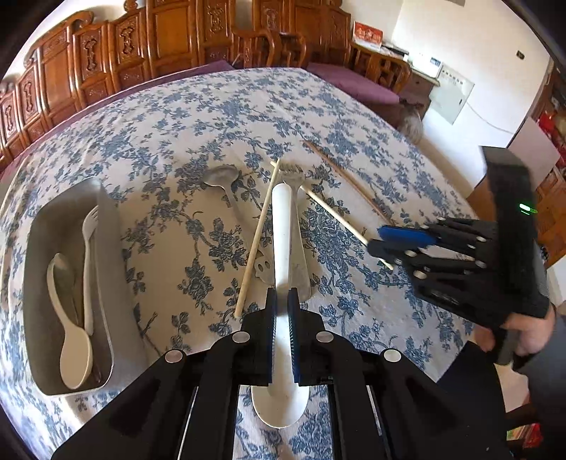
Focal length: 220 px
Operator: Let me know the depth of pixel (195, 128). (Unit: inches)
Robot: Roughly 11.6 inches from the viewpoint.
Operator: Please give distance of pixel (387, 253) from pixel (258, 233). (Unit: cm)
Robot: It comes to 12.3 centimeters.
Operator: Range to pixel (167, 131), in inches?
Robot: Its depth is about 11.6 inches.
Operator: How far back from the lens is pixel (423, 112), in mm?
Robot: Around 1251 millimeters.
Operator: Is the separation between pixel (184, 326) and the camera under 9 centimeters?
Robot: No.
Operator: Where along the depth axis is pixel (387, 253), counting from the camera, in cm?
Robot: 18.2 centimeters, roughly.
